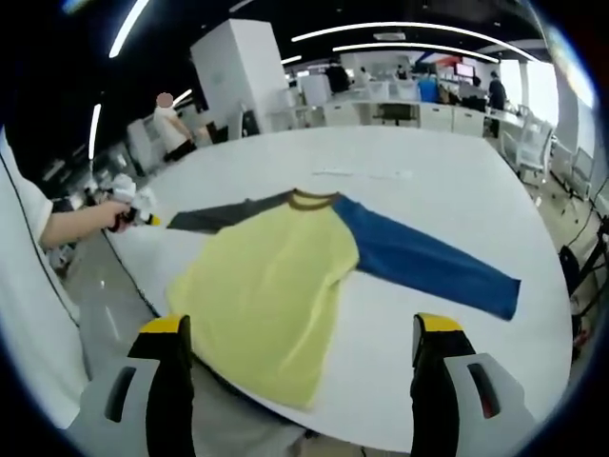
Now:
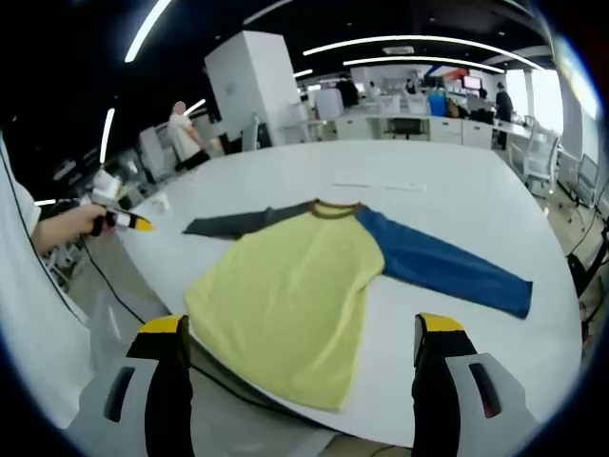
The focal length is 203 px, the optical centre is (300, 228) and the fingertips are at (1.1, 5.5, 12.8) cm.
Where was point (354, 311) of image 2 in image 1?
[325, 308]
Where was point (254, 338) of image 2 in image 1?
[229, 335]
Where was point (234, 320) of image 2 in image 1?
[211, 316]
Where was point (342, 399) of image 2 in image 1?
[310, 397]
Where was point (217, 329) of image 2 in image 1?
[195, 326]
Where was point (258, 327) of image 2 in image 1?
[232, 323]
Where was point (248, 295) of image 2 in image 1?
[224, 291]
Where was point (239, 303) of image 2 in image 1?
[215, 299]
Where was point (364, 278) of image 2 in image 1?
[337, 273]
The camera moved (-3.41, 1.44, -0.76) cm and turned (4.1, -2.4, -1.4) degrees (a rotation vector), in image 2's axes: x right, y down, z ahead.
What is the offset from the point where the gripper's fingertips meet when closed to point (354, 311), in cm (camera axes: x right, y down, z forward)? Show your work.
Match in image 1: (325, 308)
Lens distortion: too large to triangulate
Depth by eye ≈ 26.7 cm
Right of the camera ≈ 7.7 cm
Down from the camera ≈ 12.0 cm
Offset = (right, down, depth) − fingertips = (7.7, 12.0, 26.7) − (1.1, 5.5, 12.8) = (6.6, 6.5, 13.9) cm
Between the fingers? no
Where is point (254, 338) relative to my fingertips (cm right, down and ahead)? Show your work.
Match in image 1: (229, 335)
Lens distortion: too large to triangulate
Depth by eye ≈ 27.1 cm
Right of the camera ≈ -7.1 cm
Down from the camera ≈ 16.8 cm
Offset = (right, down, depth) − fingertips = (-7.1, 16.8, 27.1) − (1.1, 5.5, 12.8) = (-8.2, 11.3, 14.3) cm
Between the fingers? no
